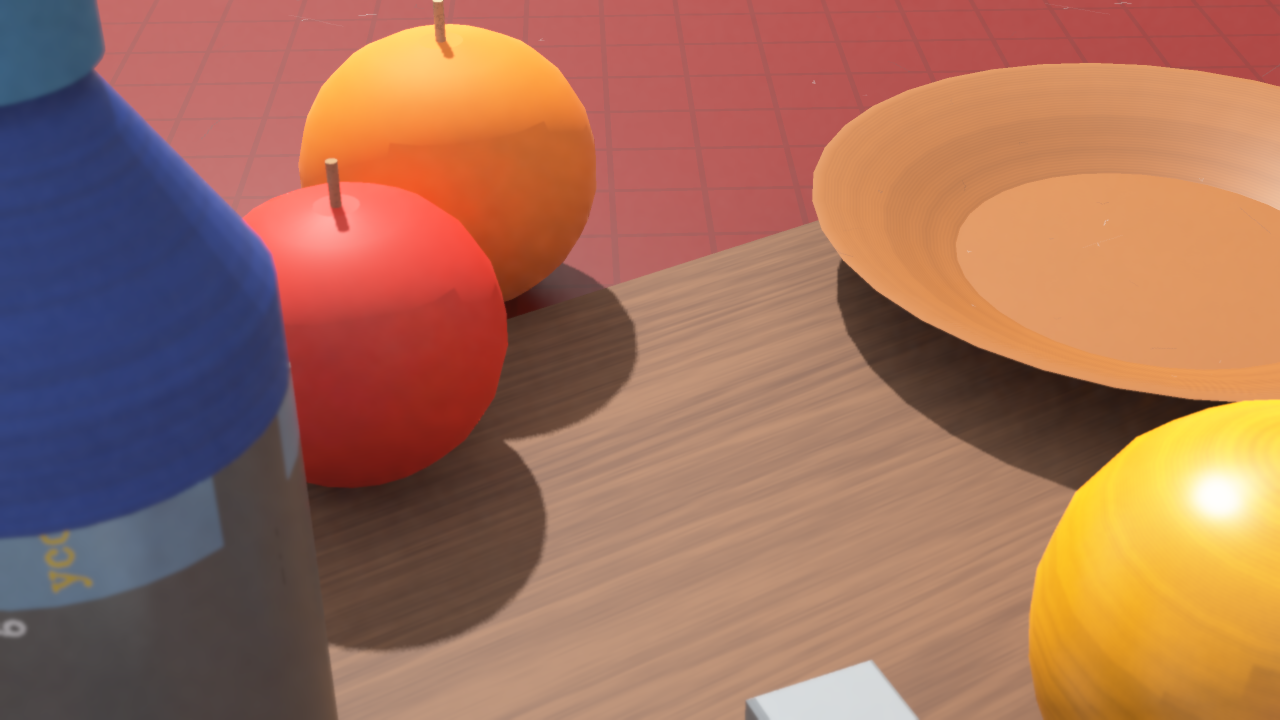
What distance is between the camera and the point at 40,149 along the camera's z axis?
203 mm

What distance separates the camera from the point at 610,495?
36.9 cm

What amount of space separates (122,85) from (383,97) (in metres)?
0.20

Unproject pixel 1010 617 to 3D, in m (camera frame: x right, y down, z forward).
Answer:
(0.074, 0.051, 0.335)

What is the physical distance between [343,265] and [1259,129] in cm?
28.8

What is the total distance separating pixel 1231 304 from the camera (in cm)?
42.8

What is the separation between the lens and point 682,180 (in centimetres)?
49.5

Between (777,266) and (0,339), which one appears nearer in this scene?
(0,339)

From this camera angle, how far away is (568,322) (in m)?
0.43

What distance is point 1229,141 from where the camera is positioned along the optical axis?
490mm

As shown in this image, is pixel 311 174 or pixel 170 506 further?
pixel 311 174

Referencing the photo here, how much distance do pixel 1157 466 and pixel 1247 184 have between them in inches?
9.63

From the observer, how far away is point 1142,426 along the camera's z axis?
0.39 m

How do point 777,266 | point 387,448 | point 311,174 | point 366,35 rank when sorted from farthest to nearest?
point 366,35 > point 777,266 > point 311,174 > point 387,448

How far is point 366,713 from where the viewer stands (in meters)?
0.31

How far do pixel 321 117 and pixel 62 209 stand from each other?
0.20 meters

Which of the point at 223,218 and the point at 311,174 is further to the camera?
the point at 311,174

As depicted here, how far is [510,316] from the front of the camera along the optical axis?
43.2 cm

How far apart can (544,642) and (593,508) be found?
43 mm

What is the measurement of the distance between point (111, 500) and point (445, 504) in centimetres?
15.7

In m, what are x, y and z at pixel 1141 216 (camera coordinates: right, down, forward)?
(0.139, -0.040, 0.467)

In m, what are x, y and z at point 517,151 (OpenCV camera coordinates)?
(-0.029, -0.049, 0.394)

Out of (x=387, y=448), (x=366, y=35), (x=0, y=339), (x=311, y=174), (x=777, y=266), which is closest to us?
(x=0, y=339)
